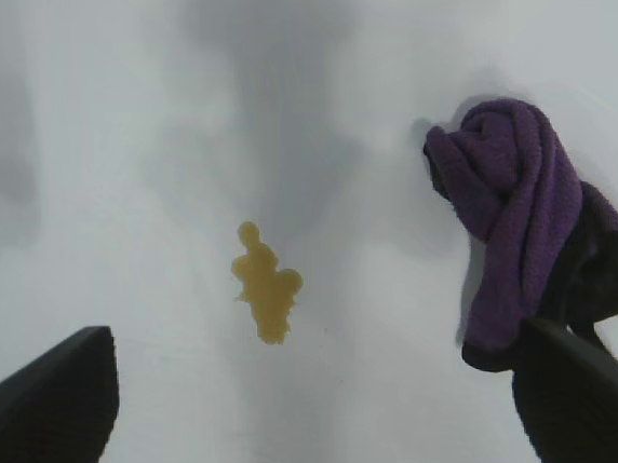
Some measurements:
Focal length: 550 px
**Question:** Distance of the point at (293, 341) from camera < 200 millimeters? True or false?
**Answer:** False.

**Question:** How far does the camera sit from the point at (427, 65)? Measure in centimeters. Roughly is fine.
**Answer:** 28

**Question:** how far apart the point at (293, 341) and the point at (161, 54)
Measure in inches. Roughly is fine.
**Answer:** 8

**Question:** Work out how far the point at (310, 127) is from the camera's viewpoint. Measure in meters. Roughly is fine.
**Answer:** 0.31

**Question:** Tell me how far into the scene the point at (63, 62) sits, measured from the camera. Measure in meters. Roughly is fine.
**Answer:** 0.38

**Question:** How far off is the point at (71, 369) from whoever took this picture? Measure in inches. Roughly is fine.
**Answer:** 4

